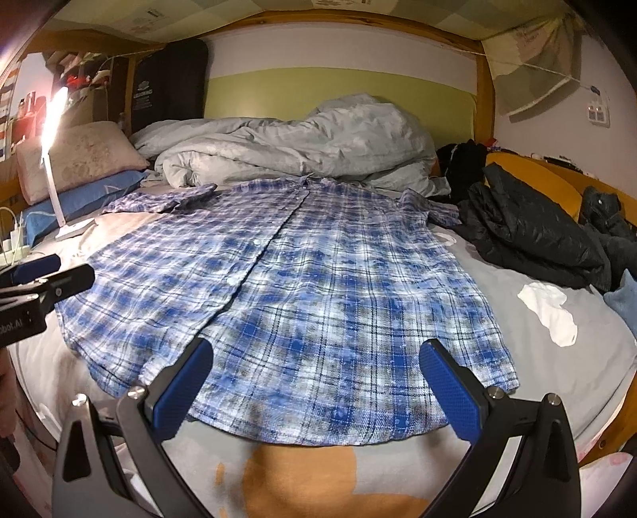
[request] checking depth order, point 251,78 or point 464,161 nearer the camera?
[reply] Point 464,161, it seems.
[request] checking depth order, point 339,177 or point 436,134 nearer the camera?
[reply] Point 339,177, it seems.
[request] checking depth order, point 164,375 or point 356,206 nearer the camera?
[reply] Point 164,375, it seems.
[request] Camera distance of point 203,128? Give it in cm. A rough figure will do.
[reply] Estimated at 81 cm.
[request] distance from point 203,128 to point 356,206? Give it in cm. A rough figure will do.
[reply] It's about 75 cm.
